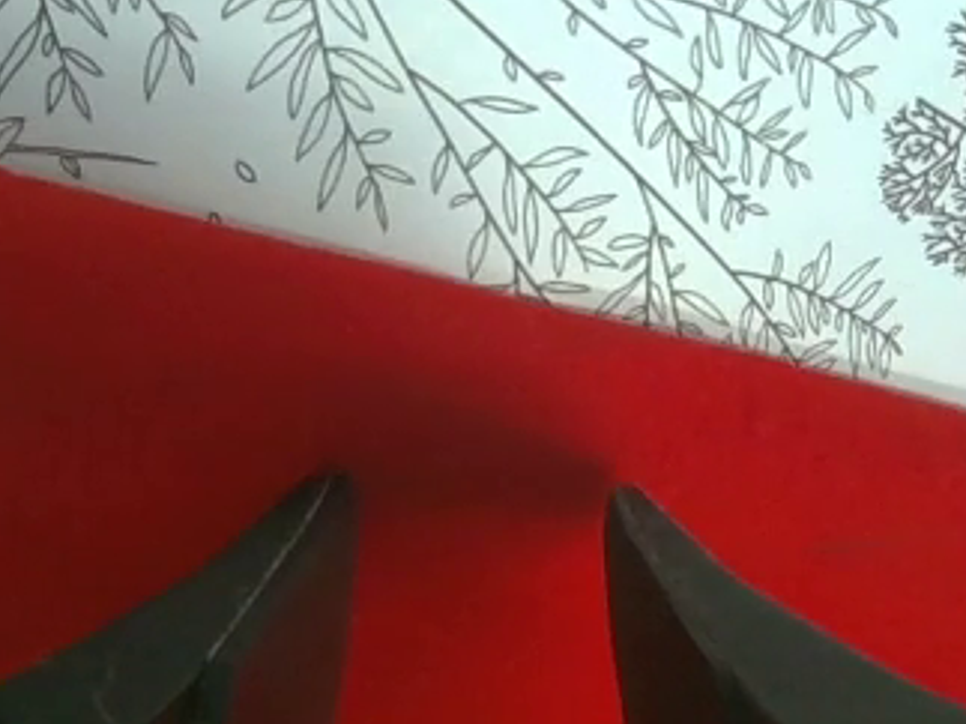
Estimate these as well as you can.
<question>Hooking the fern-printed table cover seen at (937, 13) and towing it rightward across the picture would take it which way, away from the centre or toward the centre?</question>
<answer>Away from the centre</answer>
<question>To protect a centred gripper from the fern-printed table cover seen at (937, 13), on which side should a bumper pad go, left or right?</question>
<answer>Right</answer>
